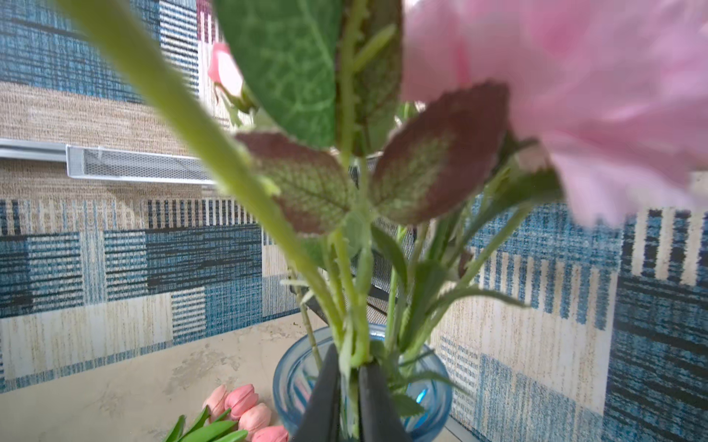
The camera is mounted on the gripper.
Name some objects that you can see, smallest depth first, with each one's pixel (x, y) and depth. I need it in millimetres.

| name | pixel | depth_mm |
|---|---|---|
| pink tulip | [258, 417] | 344 |
| pink tulip | [243, 398] | 363 |
| pink tulip | [215, 402] | 366 |

